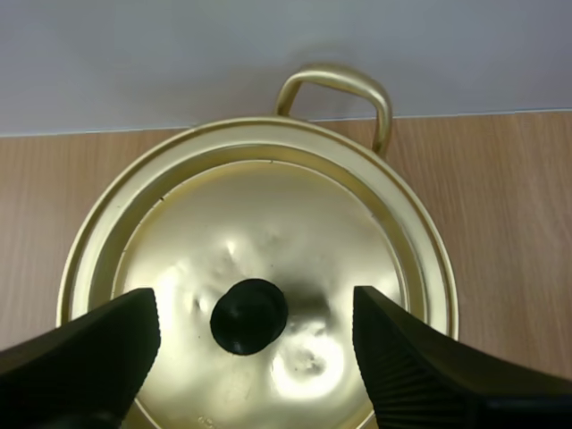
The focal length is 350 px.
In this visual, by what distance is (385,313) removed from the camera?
0.09 meters

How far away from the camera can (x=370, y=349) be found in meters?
0.10

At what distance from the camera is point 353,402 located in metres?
0.14

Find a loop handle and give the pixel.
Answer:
(339, 84)

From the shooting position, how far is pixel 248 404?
0.478ft

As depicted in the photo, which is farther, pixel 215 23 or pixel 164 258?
pixel 164 258

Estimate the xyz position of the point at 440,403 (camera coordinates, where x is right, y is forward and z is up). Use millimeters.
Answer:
(26, 60, -33)

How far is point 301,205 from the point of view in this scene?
0.16 m

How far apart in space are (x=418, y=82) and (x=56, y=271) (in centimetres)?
26.3

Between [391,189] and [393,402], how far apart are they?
90mm

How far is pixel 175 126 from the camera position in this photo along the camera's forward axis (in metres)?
0.24

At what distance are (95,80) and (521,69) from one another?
217 mm

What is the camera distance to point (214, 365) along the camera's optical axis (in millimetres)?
148

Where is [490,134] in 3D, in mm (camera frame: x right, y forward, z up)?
(128, 224, 51)

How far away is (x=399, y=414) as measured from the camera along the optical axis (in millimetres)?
79

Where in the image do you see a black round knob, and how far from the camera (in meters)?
(249,315), 0.132 meters

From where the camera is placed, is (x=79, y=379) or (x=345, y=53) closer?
(x=79, y=379)

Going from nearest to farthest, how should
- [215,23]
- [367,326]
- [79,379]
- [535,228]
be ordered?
[79,379] → [367,326] → [215,23] → [535,228]

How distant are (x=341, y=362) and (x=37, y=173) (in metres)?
0.25
